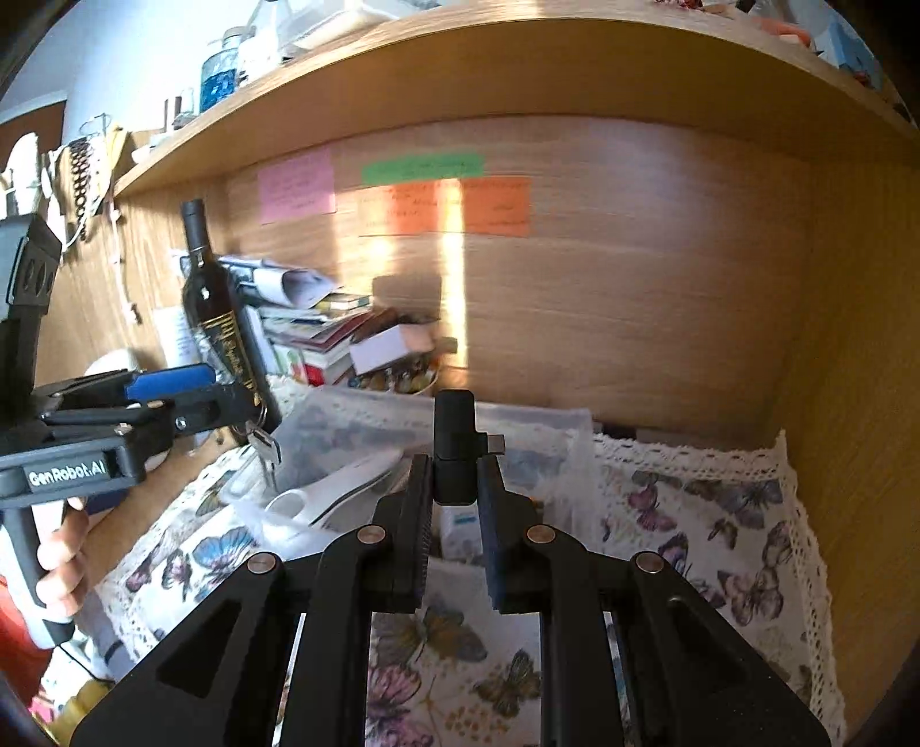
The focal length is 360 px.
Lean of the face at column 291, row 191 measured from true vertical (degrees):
0 deg
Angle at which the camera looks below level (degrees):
30 deg
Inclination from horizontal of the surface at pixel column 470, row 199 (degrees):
90 deg
